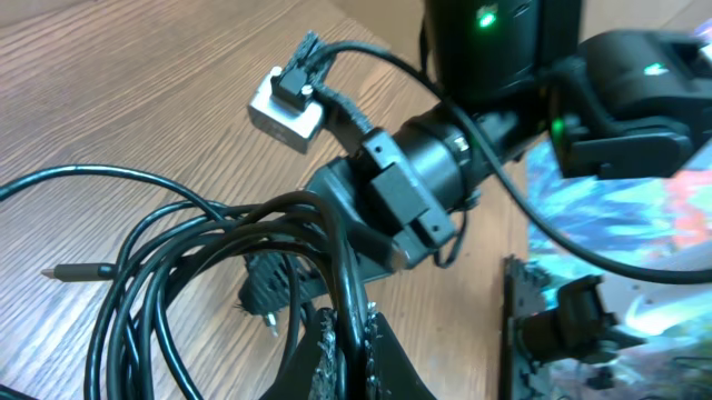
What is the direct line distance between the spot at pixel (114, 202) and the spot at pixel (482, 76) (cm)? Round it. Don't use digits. thirty-seven centimetres
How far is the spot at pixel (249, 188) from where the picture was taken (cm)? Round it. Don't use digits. forty-six centimetres
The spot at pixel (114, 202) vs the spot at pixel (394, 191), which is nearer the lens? the spot at pixel (394, 191)
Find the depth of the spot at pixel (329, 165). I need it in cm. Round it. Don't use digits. eighteen centimetres
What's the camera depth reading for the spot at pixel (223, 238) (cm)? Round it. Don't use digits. fourteen centimetres
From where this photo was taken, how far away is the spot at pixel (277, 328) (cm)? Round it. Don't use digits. thirty-eight centimetres
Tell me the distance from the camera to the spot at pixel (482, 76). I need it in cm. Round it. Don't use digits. nineteen centimetres
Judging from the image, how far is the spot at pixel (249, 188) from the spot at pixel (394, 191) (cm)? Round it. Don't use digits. thirty-three centimetres
